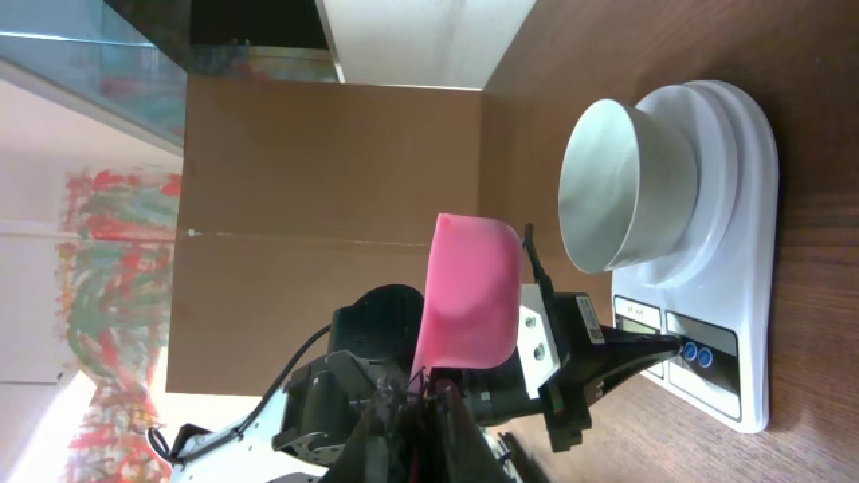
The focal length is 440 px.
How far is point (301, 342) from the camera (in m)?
1.107
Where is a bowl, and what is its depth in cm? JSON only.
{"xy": [615, 187], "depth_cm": 35.1}
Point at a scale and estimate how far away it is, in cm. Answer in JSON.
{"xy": [693, 295], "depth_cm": 28.8}
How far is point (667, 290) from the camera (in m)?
0.314
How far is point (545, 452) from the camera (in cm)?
59.6
